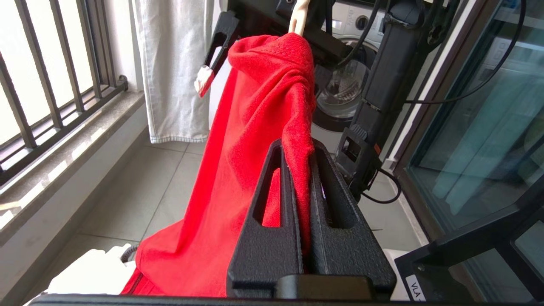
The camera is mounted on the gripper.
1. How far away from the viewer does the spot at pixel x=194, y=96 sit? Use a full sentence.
The spot at pixel x=194, y=96 lies at roughly 0.857 m from the camera.
